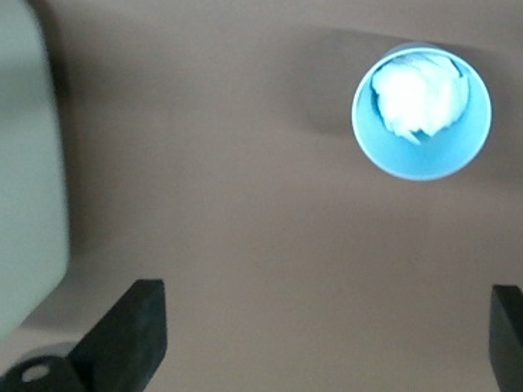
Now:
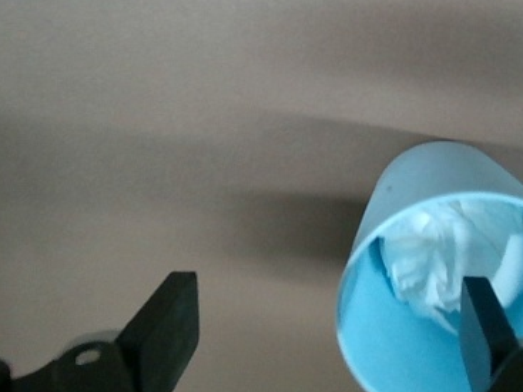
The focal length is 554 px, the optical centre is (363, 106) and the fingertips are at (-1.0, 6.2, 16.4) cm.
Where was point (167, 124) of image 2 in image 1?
[248, 34]
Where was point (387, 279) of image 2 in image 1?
[381, 117]
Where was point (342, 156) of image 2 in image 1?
[354, 51]
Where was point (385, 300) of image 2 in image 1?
[381, 128]
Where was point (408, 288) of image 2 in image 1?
[392, 121]
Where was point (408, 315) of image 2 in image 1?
[393, 136]
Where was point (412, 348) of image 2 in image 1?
[396, 149]
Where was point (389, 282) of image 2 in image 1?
[382, 120]
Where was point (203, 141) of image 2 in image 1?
[269, 45]
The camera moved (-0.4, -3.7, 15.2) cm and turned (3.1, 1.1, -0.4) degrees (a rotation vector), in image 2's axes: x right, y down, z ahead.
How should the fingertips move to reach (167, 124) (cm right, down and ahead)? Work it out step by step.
Match in image 1: (248, 34)
Lens distortion: small
Corrected for the turn = (248, 34) rotated by (-3.1, -1.1, 0.4) degrees = (238, 63)
Shift in x = 238 - 167 = 71 px
Pixels from centre = 238 - 363 = -125 px
Depth = (focal length * move right - pixels from centre * move ahead) / shift = (554 * (-0.4) - (-125) * 15.2) / 71 = (-221.6 - (-1900)) / 71 = 1678.4 / 71 = 23.6 cm
Right of the camera = (x - centre x) * depth / focal length = (167 - 363) * 23.6 / 554 = -8.3 cm
Down from the camera = (y - centre y) * depth / focal length = (124 - 106) * 23.6 / 554 = 0.8 cm
From the fingertips = (right, down, depth) - fingertips = (-8.3, 0.8, 23.6) - (-1.0, 6.2, 16.4) = (-7.3, -5.4, 7.2) cm
Is that point where the fingertips would close? no
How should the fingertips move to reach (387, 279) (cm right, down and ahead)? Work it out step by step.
Match in image 1: (381, 117)
Lens distortion: small
Corrected for the turn = (381, 117) rotated by (-3.1, -1.1, 0.4) degrees = (370, 147)
Shift in y = 147 - 279 = -132 px
Pixels from centre = 147 - 106 = 41 px
Depth = (focal length * move down - pixels from centre * move ahead) / shift = (554 * (-3.7) - 41 * 15.2) / (-132) = (-2049.8 - 623.2) / (-132) = -2673 / (-132) = 20.2 cm
Right of the camera = (x - centre x) * depth / focal length = (387 - 363) * 20.2 / 554 = 0.9 cm
Down from the camera = (y - centre y) * depth / focal length = (279 - 106) * 20.2 / 554 = 6.3 cm
From the fingertips = (right, down, depth) - fingertips = (0.9, 6.3, 20.2) - (-1.0, 6.2, 16.4) = (1.9, 0.1, 3.8) cm
Is that point where the fingertips would close? no
